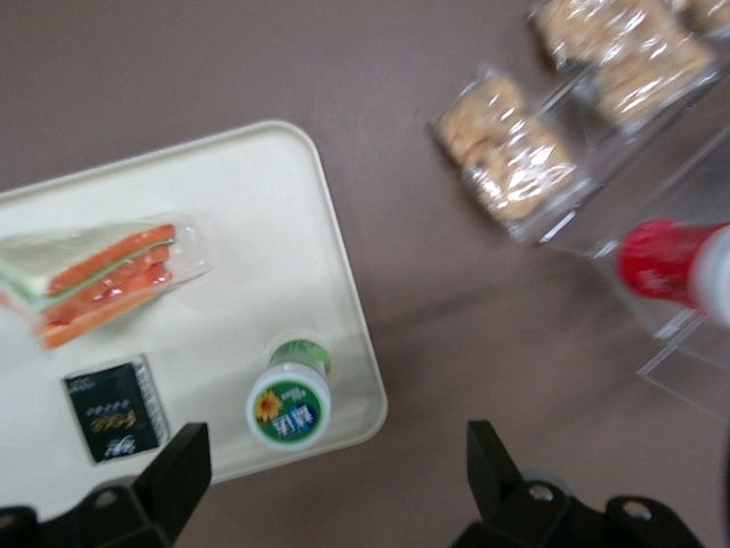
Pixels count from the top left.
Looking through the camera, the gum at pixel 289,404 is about 26.3 centimeters away.
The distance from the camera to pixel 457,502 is 38.7 centimeters.
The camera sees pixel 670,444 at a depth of 39.3 centimeters.
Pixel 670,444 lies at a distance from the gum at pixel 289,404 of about 35.3 centimeters.
